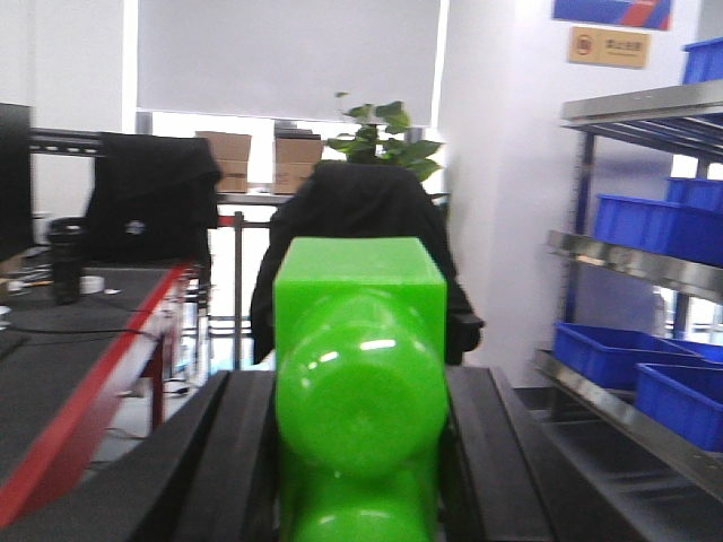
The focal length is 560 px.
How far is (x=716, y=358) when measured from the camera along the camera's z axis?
7.422ft

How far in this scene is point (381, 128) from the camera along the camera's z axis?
2790mm

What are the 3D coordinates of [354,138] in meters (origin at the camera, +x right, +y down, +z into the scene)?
(0.028, -0.510, 2.640)

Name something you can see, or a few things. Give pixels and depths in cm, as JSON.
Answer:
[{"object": "black chair", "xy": [362, 209], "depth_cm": 173.7}, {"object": "dark bench", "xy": [57, 361], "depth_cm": 96.3}, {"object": "green block", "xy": [359, 305], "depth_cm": 9.7}, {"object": "metal shelf", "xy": [633, 265], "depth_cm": 183.8}]

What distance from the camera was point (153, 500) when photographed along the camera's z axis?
7.1cm

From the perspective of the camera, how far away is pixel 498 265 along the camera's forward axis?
2.347m

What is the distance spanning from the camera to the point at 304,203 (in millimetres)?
1689

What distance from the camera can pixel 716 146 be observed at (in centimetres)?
206.8

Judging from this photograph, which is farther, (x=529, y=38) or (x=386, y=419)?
(x=529, y=38)

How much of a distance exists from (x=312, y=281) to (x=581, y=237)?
7.096 ft

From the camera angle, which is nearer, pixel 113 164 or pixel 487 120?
pixel 113 164

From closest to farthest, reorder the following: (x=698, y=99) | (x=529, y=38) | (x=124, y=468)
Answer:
(x=124, y=468) → (x=698, y=99) → (x=529, y=38)

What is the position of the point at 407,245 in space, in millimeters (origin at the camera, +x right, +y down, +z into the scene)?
(14, 0, 128)

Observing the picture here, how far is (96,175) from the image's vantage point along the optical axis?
169.8 centimetres

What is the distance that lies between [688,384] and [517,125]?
43.95 inches

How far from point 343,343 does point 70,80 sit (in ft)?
9.360

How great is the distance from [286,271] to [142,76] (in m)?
2.885

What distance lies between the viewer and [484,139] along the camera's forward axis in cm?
241.9
